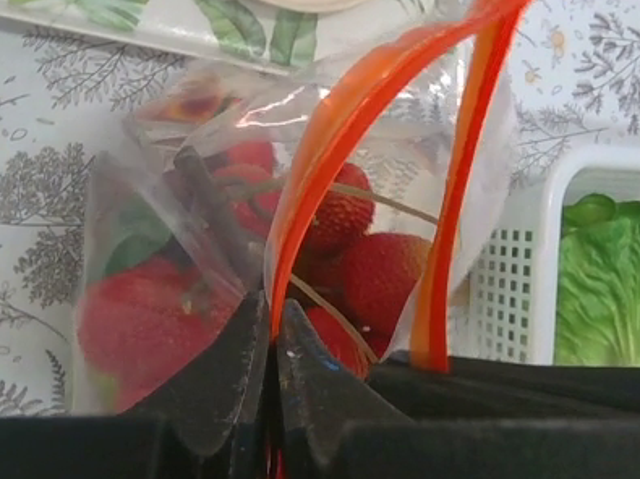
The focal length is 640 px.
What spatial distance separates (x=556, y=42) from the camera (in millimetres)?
498

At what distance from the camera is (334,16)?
396mm

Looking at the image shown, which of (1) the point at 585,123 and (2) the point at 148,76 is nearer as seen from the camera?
(2) the point at 148,76

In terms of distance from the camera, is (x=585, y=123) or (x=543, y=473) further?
(x=585, y=123)

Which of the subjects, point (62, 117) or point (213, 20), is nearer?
point (62, 117)

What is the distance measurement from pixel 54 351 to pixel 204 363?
0.27 meters

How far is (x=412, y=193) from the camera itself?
0.44m

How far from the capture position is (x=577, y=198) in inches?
16.29

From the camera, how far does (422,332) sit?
0.521 feet

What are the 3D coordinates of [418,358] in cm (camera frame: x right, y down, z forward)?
(2.4, 3.0, 16.0)

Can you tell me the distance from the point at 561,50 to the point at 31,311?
424 mm

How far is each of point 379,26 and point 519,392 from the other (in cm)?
32.1

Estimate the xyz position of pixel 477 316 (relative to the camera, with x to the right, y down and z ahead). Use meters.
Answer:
(0.104, 0.051, 0.430)

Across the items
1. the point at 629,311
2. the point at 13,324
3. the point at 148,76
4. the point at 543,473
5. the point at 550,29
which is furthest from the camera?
the point at 550,29

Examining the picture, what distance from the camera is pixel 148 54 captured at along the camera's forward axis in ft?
1.14

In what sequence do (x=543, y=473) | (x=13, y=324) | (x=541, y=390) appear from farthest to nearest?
1. (x=13, y=324)
2. (x=541, y=390)
3. (x=543, y=473)

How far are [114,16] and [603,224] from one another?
1.017ft

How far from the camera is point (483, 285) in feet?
1.39

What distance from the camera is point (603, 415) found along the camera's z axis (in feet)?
0.42

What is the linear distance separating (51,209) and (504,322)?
27.0 cm

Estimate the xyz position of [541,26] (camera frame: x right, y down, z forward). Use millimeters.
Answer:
(168, -162, 489)

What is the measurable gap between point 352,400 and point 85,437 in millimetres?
57

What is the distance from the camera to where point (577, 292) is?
0.40 m
